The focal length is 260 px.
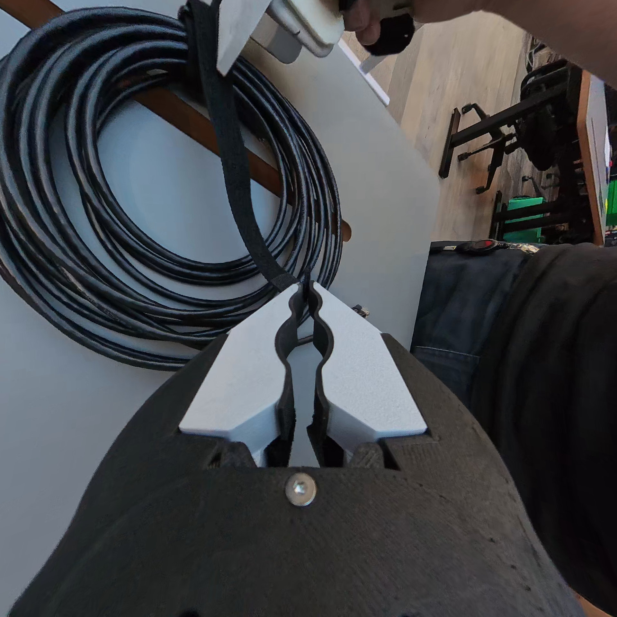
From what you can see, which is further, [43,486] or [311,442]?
[311,442]

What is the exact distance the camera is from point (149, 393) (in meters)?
0.167

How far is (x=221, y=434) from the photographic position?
6.4 cm

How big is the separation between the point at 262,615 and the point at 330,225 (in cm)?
22.9

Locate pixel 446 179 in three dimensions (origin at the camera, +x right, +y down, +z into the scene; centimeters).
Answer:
(102.5, -95.8, 192.3)

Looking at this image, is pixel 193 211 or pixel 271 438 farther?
pixel 193 211

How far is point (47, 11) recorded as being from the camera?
134 millimetres

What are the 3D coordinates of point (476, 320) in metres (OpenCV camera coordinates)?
(0.191, 0.014, 0.294)

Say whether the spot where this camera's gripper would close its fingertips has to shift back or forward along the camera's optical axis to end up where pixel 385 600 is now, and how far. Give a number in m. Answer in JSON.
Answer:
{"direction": "back", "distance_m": 0.115}

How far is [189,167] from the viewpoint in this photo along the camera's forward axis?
17.8 centimetres

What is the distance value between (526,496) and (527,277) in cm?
20.8

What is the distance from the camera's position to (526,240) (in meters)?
2.523

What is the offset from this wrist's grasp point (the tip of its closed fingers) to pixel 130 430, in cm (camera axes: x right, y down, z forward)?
(-4.4, 4.5, -8.8)

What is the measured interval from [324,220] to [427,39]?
239.1cm

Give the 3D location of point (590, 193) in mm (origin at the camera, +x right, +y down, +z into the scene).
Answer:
(1679, -684, 1541)

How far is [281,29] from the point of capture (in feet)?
0.605

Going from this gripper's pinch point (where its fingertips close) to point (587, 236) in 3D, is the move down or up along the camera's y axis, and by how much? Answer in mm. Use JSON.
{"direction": "up", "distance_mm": 522}

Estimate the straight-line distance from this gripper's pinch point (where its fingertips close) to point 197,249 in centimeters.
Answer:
8.7

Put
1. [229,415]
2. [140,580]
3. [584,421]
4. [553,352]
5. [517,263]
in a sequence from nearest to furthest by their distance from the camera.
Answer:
[140,580] → [229,415] → [584,421] → [553,352] → [517,263]

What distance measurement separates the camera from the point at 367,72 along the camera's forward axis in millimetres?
1253

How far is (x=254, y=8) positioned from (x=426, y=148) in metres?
2.035

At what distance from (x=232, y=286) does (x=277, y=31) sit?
0.607ft

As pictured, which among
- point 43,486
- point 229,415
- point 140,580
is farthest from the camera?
point 43,486

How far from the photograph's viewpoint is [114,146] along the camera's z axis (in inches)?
6.00

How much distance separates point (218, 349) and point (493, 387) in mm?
274

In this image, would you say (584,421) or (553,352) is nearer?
(584,421)

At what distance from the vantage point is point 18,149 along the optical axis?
0.117m
